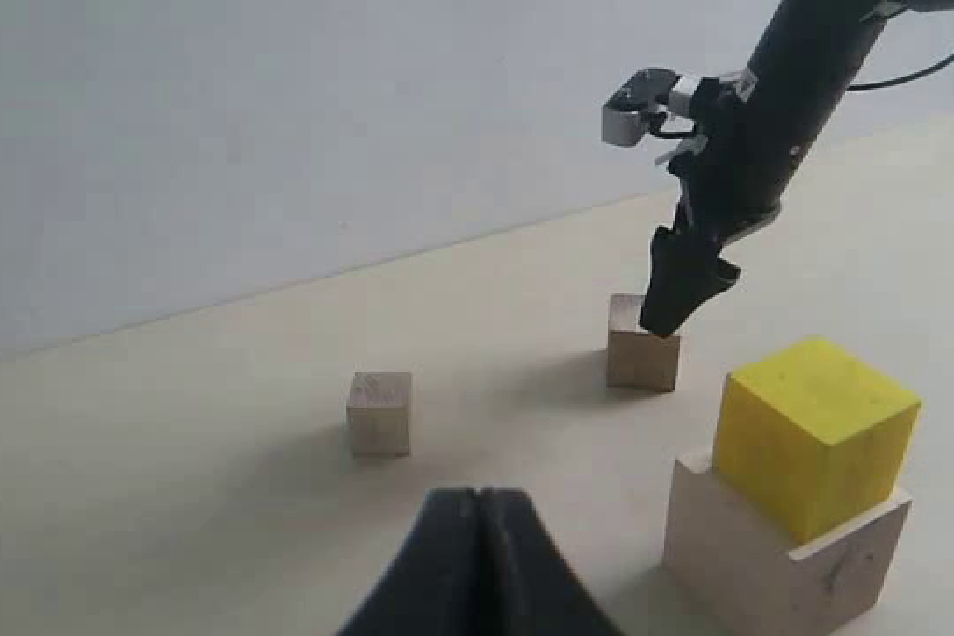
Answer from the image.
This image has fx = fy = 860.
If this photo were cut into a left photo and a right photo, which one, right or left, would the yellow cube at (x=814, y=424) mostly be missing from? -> left
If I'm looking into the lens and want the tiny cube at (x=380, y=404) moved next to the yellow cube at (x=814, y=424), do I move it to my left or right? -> left
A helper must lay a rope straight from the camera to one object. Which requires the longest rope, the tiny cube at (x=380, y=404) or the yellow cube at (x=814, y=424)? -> the tiny cube
